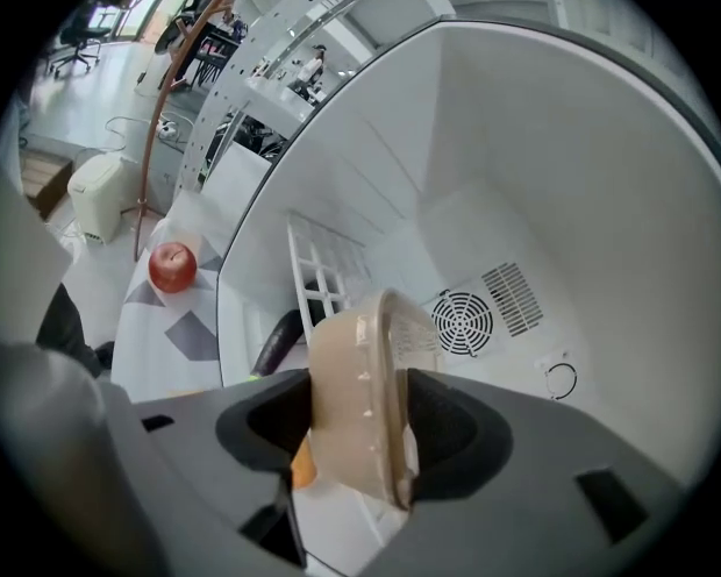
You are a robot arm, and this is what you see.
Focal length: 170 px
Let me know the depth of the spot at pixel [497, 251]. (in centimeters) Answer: 19.2 centimeters.
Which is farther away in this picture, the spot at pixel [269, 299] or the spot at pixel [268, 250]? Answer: The spot at pixel [269, 299].
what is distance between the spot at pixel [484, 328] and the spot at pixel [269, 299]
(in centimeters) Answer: 34.5 centimeters.
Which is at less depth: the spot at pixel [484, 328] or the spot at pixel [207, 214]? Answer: The spot at pixel [484, 328].
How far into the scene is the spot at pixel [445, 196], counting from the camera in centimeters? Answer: 22.7 centimeters.
